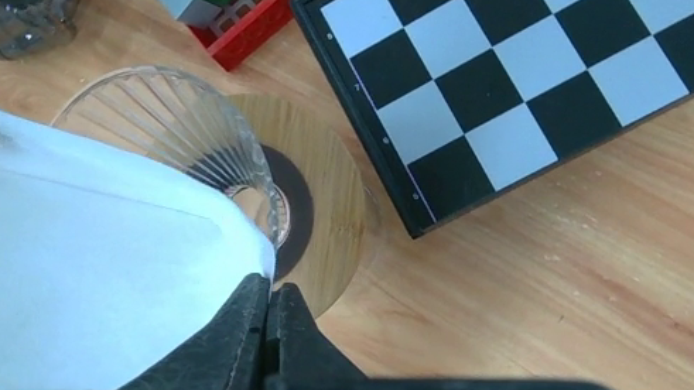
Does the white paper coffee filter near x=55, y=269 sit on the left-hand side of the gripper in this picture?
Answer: Yes
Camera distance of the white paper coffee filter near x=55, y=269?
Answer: Approximately 168 millimetres
